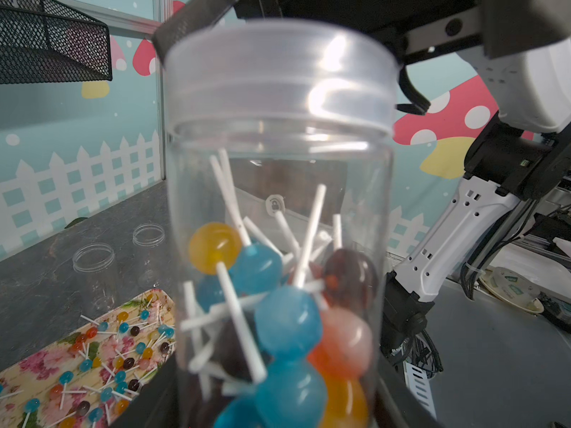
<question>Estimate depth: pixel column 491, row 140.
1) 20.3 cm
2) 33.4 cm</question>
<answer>2) 33.4 cm</answer>
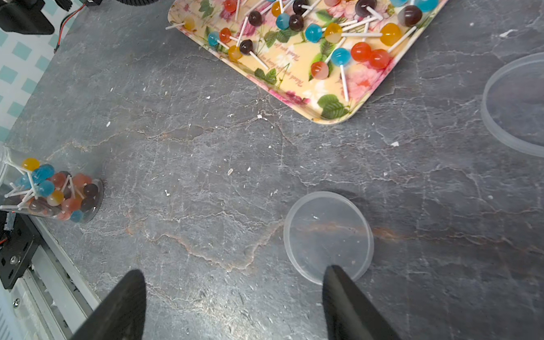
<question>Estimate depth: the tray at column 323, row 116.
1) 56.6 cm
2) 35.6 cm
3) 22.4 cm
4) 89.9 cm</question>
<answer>3) 22.4 cm</answer>
